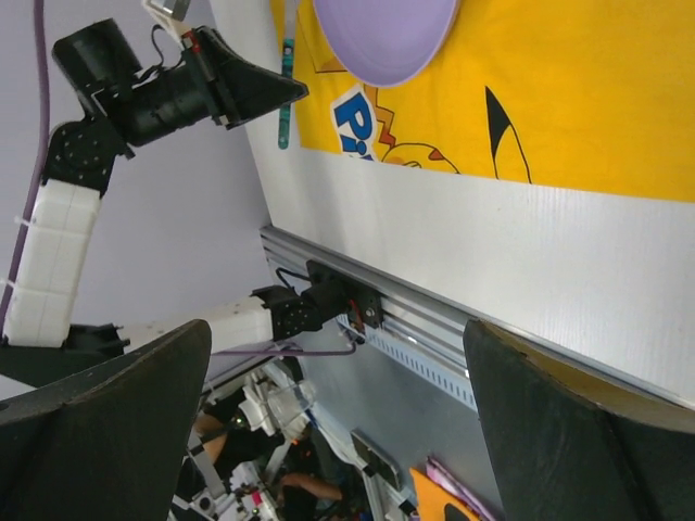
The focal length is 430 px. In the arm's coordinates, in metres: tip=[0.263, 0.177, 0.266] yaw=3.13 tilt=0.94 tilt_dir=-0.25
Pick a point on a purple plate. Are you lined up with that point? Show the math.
Purple plate: pixel (384, 40)
Where the gripper would land, going straight down: (653, 151)
Offset right in the image: about -0.255 m
Offset up in the image: about 0.022 m
Image right, in the arm's axes = (cos(yaw), sin(yaw)) = (cos(3.13), sin(3.13)) = (-1.000, 0.012)
Image up, in the arm's axes = (-sin(yaw), cos(yaw)) = (-0.012, -1.000)
Move = offset right * image right + offset up * image up = -0.255 * (-1.000, 0.012) + 0.022 * (-0.012, -1.000) = (0.255, -0.025) m
Target = tip + move = (0.263, 0.177) + (0.255, -0.025) = (0.518, 0.152) m
Length of the move = sqrt(0.255^2 + (-0.025)^2) = 0.256 m
Lined up (within 0.02 m)? 0.256 >= 0.02, so no
